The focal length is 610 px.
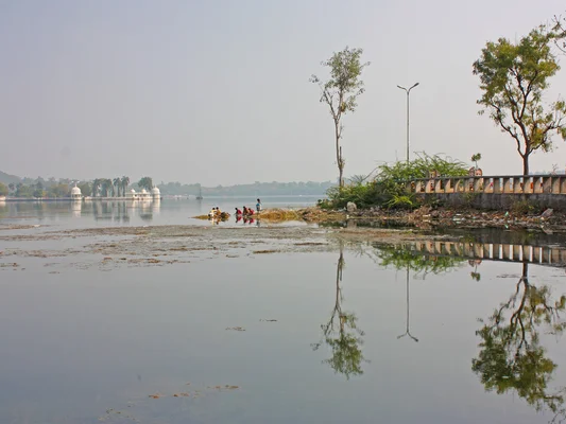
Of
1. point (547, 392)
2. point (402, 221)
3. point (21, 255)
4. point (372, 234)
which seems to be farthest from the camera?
point (402, 221)

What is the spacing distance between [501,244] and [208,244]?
930 cm

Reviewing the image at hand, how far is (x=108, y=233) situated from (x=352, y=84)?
31.6m

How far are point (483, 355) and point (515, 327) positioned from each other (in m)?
1.53

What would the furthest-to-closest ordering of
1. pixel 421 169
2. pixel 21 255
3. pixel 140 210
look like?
pixel 140 210, pixel 421 169, pixel 21 255

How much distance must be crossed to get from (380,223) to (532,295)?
21.0 meters

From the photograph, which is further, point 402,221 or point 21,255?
point 402,221

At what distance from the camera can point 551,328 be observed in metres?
7.96

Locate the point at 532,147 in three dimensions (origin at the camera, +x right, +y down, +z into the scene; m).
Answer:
(15.93, -4.10, 38.80)

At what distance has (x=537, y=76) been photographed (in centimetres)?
3709

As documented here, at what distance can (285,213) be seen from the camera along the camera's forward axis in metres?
40.2

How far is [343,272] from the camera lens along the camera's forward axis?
1316 cm

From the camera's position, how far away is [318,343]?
7326mm

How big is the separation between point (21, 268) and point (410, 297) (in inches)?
375

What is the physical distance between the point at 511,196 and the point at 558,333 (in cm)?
2403

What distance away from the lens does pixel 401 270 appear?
1334cm

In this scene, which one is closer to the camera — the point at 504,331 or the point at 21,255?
the point at 504,331

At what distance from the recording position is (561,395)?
5580 millimetres

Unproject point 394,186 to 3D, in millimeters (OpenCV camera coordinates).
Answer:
(7152, -1668, 39137)

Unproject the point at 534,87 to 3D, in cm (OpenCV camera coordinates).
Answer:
(1572, -779, 3796)

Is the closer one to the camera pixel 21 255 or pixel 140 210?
pixel 21 255

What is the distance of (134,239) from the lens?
2310cm

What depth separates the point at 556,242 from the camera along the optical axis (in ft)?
60.3
